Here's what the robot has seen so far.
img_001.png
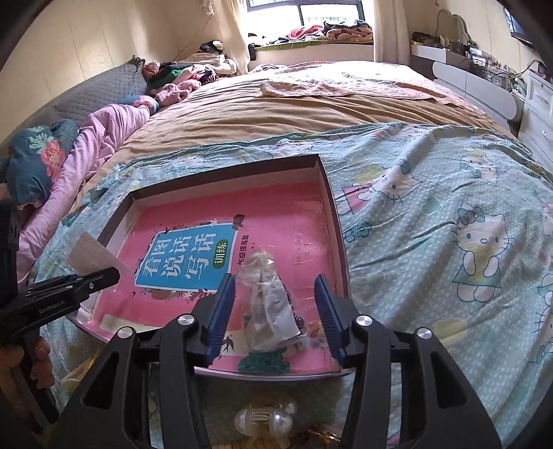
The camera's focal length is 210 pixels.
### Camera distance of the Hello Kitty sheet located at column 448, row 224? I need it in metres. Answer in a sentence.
The scene depth at the Hello Kitty sheet located at column 448, row 224 is 0.158 metres.

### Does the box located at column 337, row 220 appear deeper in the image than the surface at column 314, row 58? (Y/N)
N.

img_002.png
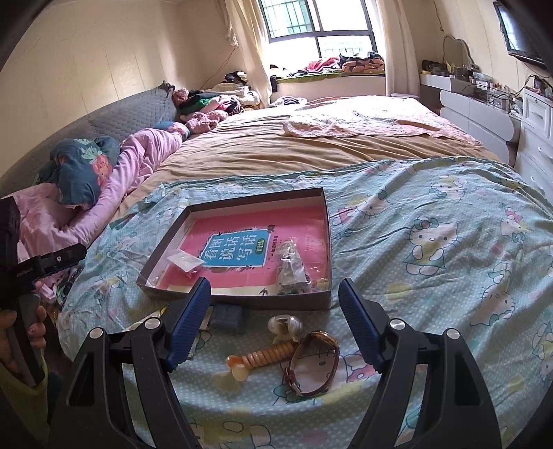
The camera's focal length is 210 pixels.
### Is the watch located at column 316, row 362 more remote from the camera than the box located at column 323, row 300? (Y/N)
N.

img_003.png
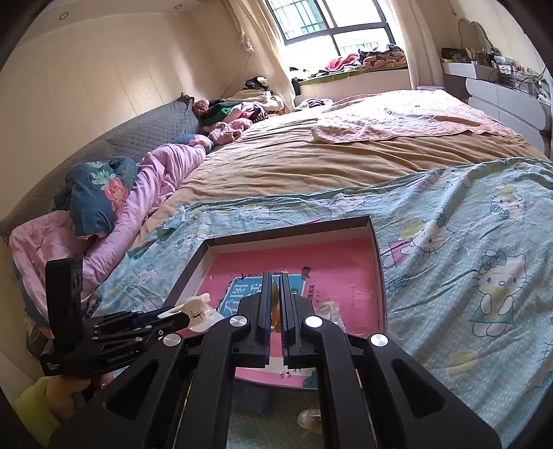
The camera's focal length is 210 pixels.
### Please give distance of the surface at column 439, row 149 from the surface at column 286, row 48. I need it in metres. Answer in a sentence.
Going straight from the surface at column 439, row 149 to the surface at column 286, row 48 covers 3.071 metres.

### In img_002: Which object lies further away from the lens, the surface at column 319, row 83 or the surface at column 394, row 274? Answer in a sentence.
For the surface at column 319, row 83 versus the surface at column 394, row 274, the deeper object is the surface at column 319, row 83.

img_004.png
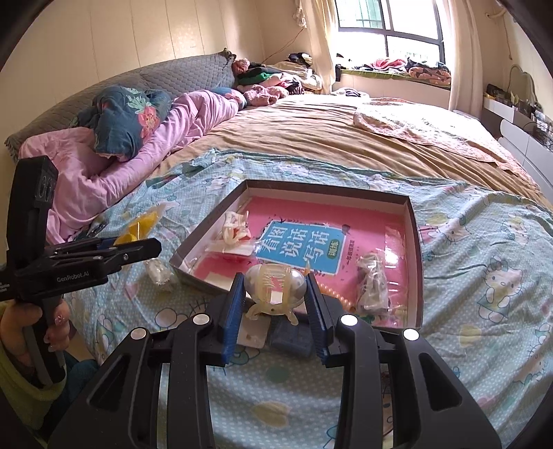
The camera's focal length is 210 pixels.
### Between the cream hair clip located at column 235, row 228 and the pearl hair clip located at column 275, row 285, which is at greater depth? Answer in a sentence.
Ranking the cream hair clip located at column 235, row 228 and the pearl hair clip located at column 275, row 285 by depth, the farther comes out as the cream hair clip.

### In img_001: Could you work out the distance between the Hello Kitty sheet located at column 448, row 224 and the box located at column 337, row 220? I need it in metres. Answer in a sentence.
The Hello Kitty sheet located at column 448, row 224 and the box located at column 337, row 220 are 0.124 metres apart.

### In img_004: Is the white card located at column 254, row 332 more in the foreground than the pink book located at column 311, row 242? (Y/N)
Y.

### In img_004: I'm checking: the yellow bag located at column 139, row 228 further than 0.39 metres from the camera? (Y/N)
N.

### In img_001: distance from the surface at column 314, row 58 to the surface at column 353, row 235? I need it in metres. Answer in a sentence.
Between the surface at column 314, row 58 and the surface at column 353, row 235, the distance is 2.689 metres.

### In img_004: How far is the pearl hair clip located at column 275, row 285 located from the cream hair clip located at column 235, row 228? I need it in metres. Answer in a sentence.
Between the pearl hair clip located at column 275, row 285 and the cream hair clip located at column 235, row 228, the distance is 0.190 metres.

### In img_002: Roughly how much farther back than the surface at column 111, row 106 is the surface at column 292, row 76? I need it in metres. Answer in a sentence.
The surface at column 292, row 76 is farther from the camera than the surface at column 111, row 106 by 1.104 metres.

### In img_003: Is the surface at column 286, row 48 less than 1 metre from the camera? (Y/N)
N.

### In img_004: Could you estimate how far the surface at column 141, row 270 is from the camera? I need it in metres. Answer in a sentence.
The image puts the surface at column 141, row 270 at a depth of 0.294 metres.

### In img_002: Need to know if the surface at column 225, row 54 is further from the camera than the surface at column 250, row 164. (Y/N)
Y.

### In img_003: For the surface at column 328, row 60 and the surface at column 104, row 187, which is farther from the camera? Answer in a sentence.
Between the surface at column 328, row 60 and the surface at column 104, row 187, the object deeper in the scene is the surface at column 328, row 60.

